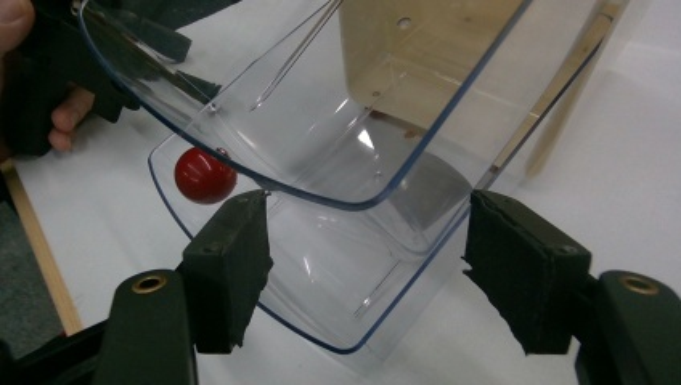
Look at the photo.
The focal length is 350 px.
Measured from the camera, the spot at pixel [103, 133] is 26.8cm away.
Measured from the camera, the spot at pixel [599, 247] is 16.9cm away.
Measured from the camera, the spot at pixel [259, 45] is 32.5cm away.
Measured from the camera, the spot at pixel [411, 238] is 18.3cm away.
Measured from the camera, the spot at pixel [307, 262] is 18.1cm away.
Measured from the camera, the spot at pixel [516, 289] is 7.8cm away.
